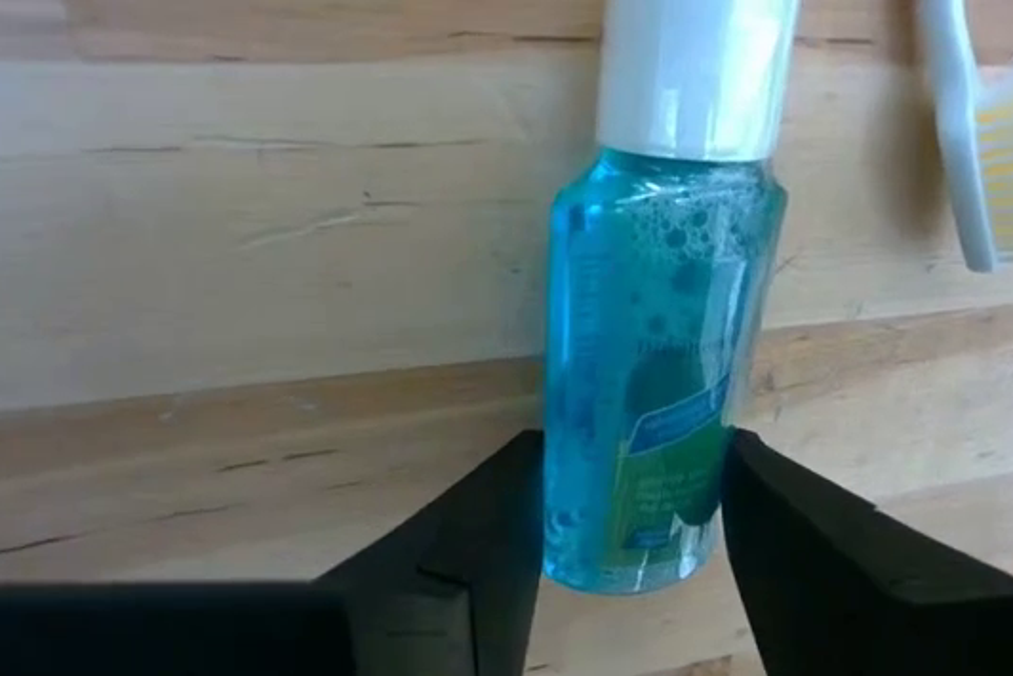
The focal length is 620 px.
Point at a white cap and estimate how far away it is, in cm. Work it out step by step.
Pixel: (694, 50)
Edges: (602, 71), (785, 82)
Span in pixels = sqrt((785 - 602)^2 + (82 - 71)^2) = 183 px
True span: about 2.3 cm
Depth = focal length * true span / span in pixels = 620 * 2.3 / 183 = 7.8 cm
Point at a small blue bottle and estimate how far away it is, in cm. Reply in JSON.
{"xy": [669, 216], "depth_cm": 7.8}
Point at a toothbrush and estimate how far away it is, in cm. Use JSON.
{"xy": [1002, 136], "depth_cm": 9.2}
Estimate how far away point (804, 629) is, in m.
0.073
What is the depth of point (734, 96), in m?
0.075
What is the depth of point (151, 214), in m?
0.079
